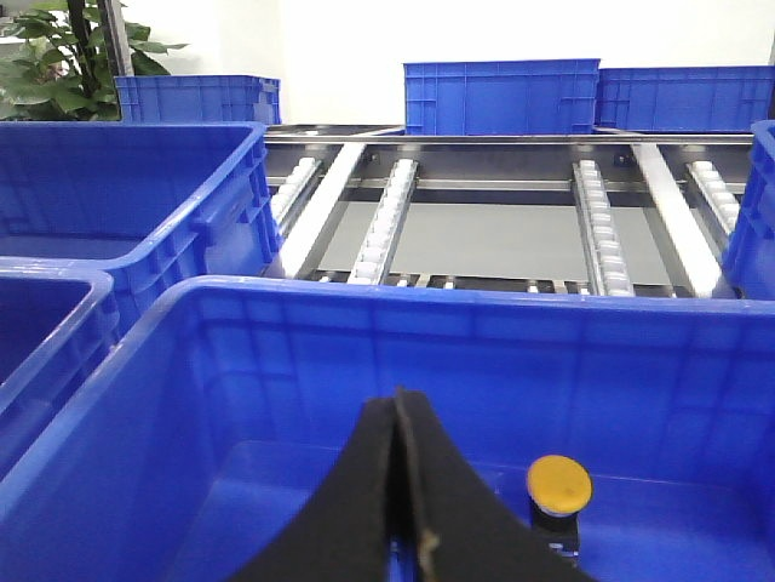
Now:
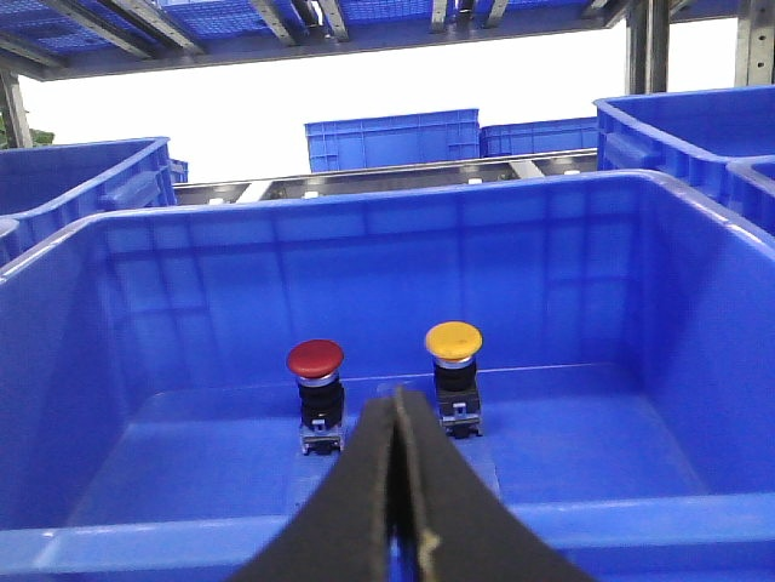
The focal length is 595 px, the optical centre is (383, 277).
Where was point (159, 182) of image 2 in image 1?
[252, 182]
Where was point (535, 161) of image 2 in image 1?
[661, 147]
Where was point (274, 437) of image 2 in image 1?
hidden
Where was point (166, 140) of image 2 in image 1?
[262, 129]
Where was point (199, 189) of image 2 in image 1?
[289, 146]
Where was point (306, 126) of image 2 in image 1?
[405, 66]
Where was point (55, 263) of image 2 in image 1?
[148, 353]
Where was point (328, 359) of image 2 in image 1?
hidden
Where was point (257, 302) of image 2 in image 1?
[347, 379]
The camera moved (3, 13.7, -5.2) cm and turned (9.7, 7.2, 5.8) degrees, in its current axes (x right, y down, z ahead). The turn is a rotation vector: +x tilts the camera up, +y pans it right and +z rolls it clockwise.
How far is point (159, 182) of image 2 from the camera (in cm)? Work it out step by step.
Match in image 1: (252, 182)
Lens distortion: small
Without the rotation = (252, 182) rotated by (-9.7, -7.2, -5.8) degrees = (169, 300)
Shift in y = 300 − 182 = 118 px
Pixels from centre = 300 − 277 = 23 px
Depth = (focal length × move down − pixels from centre × move ahead) / shift = (595 × 13.7 − 23 × (-5.2)) / 118 = (8151.5 − (-119.6)) / 118 = 8271.1 / 118 = 70.1 cm
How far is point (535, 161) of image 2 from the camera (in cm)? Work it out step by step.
Match in image 1: (661, 147)
Lens distortion: small
Without the rotation = (661, 147) rotated by (-9.7, -7.2, -5.8) degrees = (561, 232)
Shift in y = 232 − 161 = 71 px
Pixels from centre = 232 − 277 = -45 px
Depth = (focal length × move down − pixels from centre × move ahead) / shift = (595 × 13.7 − (-45) × (-5.2)) / 71 = (8151.5 − 234) / 71 = 7917.5 / 71 = 111.5 cm
